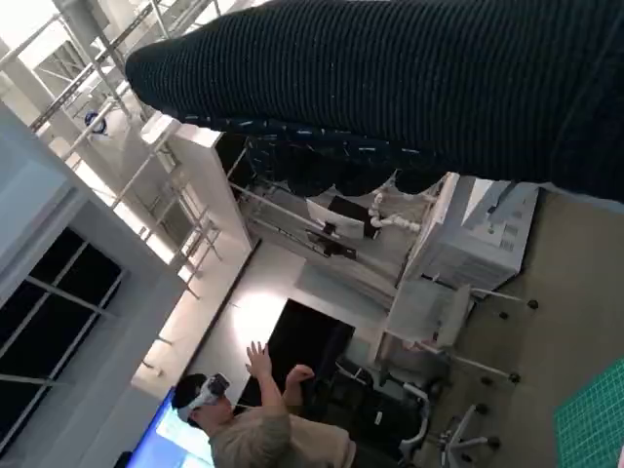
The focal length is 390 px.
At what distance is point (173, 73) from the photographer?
88 millimetres

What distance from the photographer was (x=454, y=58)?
0.220 feet

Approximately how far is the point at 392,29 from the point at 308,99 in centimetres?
2.0

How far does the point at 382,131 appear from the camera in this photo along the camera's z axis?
0.076 metres

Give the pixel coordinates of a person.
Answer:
(264,424)

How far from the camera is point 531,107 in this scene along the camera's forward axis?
6.4 cm

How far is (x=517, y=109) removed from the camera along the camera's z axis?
0.065m

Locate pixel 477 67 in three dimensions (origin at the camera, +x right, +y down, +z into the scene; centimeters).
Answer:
(2.8, -2.8, 6.6)

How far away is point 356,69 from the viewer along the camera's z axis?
0.073 meters

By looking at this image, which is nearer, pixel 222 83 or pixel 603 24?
pixel 603 24

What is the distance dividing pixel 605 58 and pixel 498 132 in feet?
0.056

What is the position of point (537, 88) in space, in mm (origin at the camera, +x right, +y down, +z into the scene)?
(36, -23, 63)

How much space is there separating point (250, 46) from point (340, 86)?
2.2cm

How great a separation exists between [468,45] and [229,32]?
48mm

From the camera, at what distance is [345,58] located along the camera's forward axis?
7.3cm

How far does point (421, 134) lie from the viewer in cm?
7.4

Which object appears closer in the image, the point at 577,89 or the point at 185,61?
the point at 577,89
